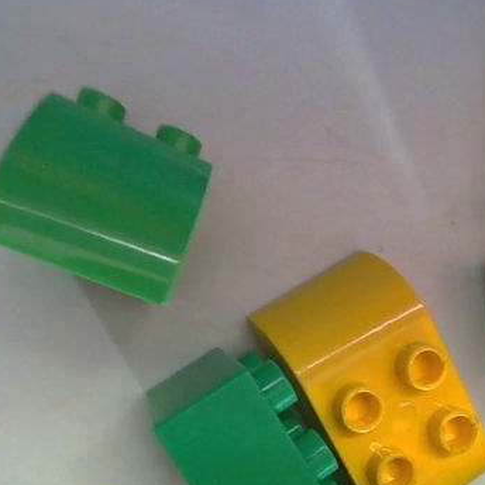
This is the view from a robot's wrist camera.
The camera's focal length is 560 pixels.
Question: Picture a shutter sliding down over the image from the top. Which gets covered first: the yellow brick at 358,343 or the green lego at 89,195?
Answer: the green lego

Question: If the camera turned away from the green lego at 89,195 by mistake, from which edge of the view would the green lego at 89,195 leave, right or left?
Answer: left

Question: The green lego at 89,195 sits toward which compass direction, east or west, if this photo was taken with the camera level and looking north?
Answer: west

